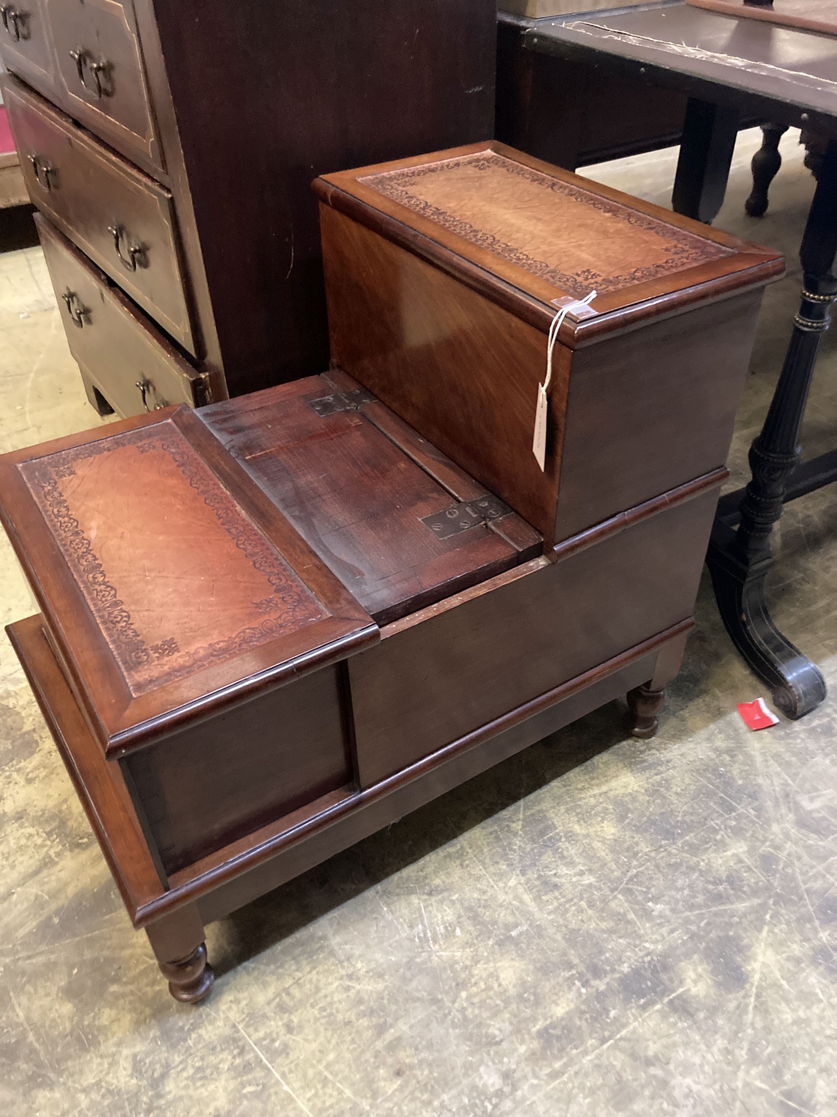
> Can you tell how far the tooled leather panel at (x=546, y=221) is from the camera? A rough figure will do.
around 4 feet
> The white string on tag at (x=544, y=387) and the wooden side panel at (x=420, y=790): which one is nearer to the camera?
the white string on tag
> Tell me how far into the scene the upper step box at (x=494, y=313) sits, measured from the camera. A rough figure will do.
around 4 feet
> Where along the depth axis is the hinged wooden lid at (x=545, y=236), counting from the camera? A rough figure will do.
around 4 feet
